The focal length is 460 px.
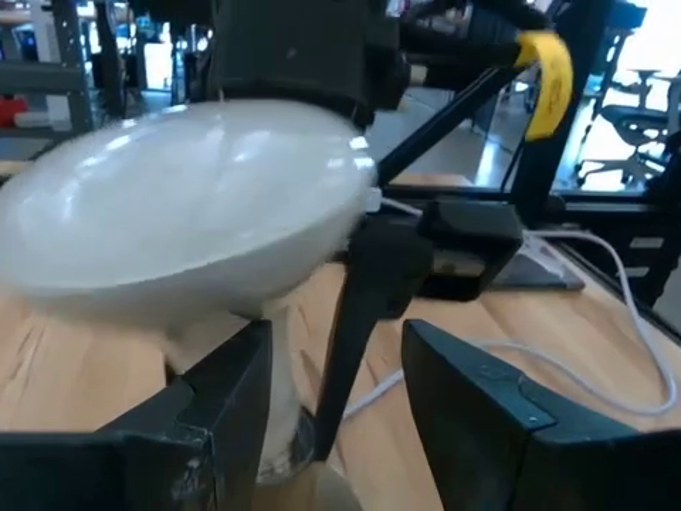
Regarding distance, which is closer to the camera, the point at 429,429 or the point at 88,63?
the point at 429,429

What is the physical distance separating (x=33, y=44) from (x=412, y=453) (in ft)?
12.629

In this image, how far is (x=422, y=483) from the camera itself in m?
0.240

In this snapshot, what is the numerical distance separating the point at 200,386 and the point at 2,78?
6.662 ft

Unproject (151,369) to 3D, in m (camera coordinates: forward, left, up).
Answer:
(0.287, 0.123, -0.074)

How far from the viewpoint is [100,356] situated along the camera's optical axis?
291 millimetres

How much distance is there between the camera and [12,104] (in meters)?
1.880

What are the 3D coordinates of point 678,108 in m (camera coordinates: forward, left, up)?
(3.186, -2.204, 0.961)

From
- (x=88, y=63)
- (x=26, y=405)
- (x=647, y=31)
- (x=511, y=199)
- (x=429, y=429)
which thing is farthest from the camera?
(x=647, y=31)

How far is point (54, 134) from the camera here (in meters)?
1.909

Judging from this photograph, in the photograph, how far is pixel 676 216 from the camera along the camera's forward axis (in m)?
0.616

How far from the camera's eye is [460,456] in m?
0.078

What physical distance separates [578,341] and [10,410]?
1.292 feet

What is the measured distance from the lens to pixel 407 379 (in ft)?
0.330

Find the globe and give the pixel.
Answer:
(178,213)

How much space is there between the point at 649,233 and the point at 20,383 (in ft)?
2.264

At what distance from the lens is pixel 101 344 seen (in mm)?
301

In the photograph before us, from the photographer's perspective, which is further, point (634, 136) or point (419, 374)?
point (634, 136)
